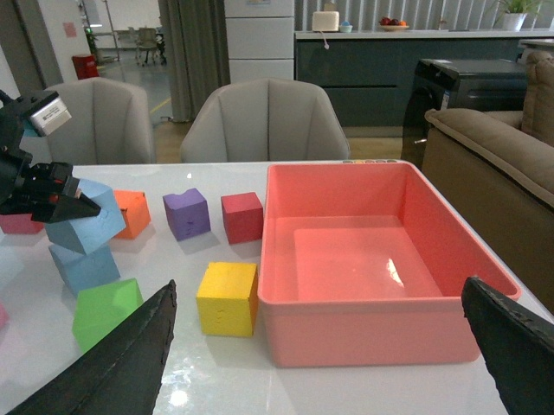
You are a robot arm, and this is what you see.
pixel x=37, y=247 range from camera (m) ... 0.57
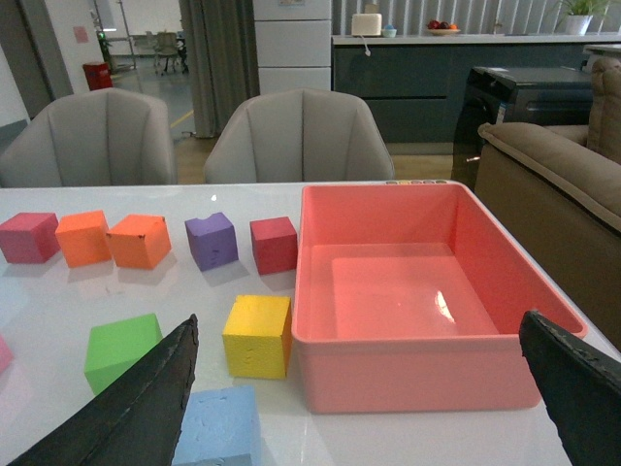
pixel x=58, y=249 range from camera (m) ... 0.64
